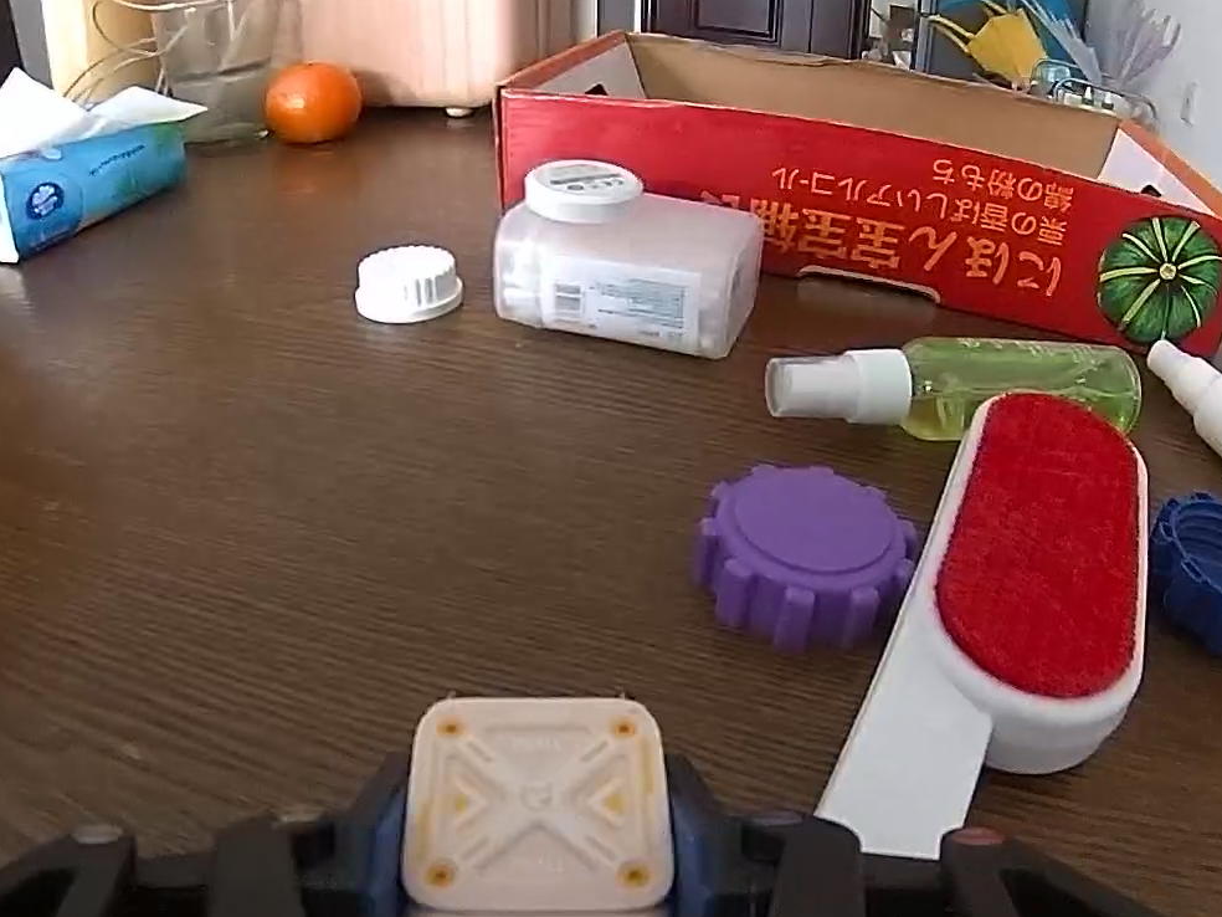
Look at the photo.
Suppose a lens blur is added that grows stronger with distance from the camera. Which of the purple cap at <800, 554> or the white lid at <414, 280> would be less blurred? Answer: The purple cap
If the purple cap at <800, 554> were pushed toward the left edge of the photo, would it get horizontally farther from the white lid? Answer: No
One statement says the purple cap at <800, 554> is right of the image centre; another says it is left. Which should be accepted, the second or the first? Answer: The first
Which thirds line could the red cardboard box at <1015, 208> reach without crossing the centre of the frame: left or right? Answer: Right
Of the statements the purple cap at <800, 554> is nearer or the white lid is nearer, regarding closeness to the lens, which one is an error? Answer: The white lid is nearer
